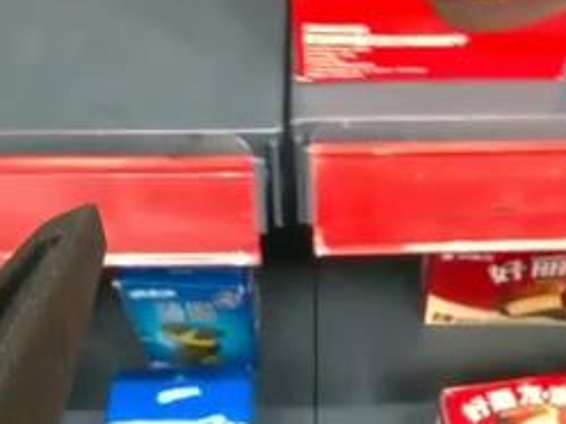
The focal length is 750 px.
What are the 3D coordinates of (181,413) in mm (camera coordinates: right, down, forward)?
(-62, 125, 455)

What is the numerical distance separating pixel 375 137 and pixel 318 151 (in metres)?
0.02

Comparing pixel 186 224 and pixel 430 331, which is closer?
pixel 186 224

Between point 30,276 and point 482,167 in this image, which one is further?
point 482,167

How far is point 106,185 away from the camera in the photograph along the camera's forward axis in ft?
0.82

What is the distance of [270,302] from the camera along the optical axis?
2.126 ft

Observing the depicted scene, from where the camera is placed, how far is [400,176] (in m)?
0.24

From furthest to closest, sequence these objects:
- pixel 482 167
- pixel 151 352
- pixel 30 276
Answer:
pixel 151 352
pixel 482 167
pixel 30 276

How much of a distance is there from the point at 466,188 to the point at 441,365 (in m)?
0.39

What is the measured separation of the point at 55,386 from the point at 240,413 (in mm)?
366

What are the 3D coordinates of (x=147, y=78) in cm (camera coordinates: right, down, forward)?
(-4.8, -4.7, 27.1)

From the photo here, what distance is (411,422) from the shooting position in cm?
56.5

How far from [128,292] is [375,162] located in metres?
0.33

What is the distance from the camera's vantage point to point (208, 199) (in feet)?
0.81

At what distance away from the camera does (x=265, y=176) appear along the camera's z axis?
250 mm

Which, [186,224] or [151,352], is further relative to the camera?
[151,352]

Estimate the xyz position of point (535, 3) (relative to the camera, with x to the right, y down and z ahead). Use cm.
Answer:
(7.7, -6.4, 22.5)

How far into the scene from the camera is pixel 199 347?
571mm

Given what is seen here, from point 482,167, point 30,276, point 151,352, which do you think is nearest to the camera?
point 30,276

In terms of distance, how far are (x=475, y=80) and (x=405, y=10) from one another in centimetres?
3.7

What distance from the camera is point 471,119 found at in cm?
23.7

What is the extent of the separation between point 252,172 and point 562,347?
45.0 centimetres

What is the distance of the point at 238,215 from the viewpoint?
0.814 ft
